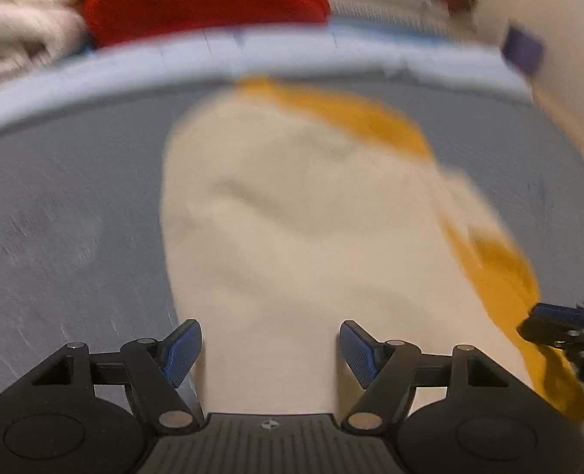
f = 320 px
<question>Tell me the distance from the viewpoint to point x=229, y=62. Reply in plain English.</question>
<answer>Depth: 20.3 inches.</answer>
<question>Can you tell how far point x=441, y=26 is from the camera? Reply in plain English.</question>
<answer>Maybe 46.6 inches.</answer>
<question>Is point x=264, y=455 at a shallower depth than point x=473, y=357? True or false?</question>
<answer>True</answer>
